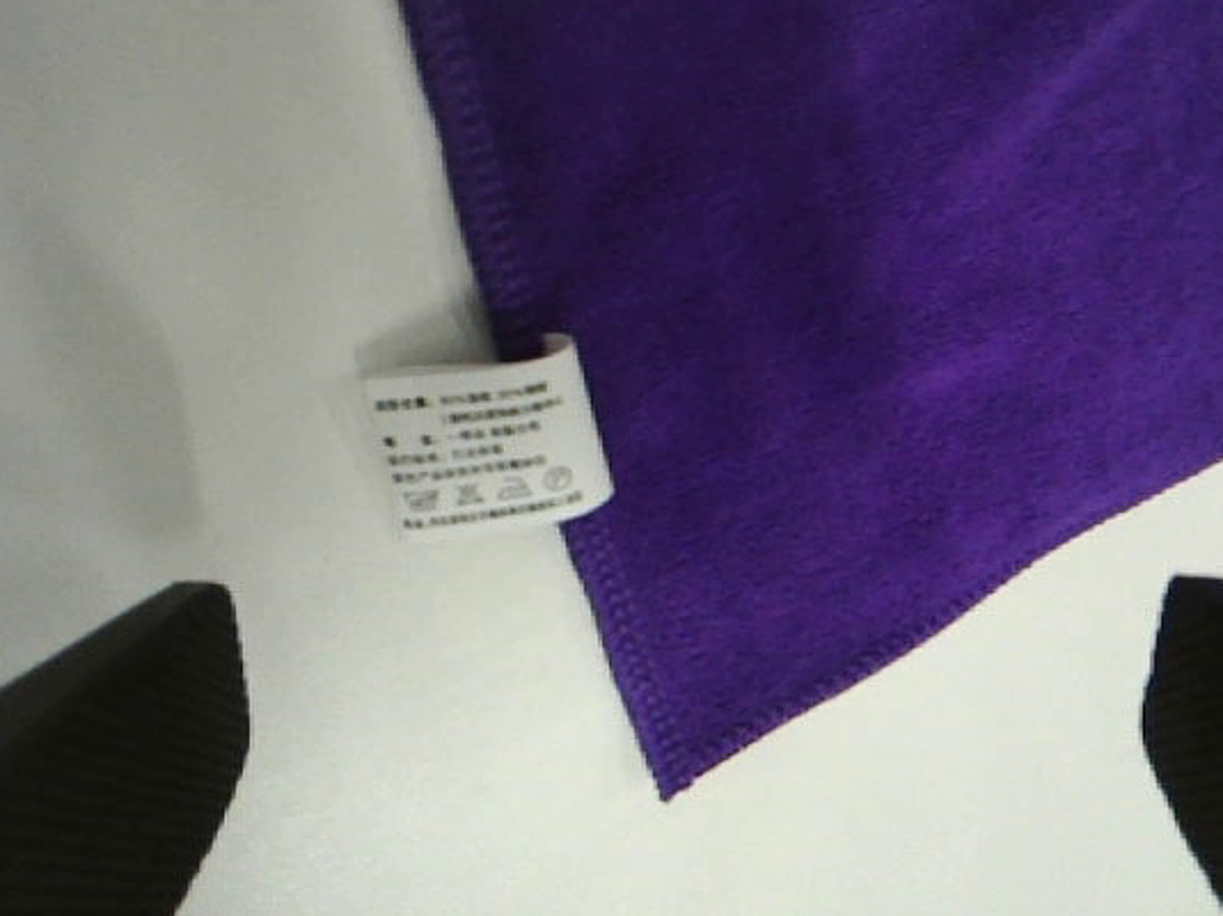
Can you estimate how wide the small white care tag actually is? 0.029 m
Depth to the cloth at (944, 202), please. 0.182 m
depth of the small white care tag 0.151 m
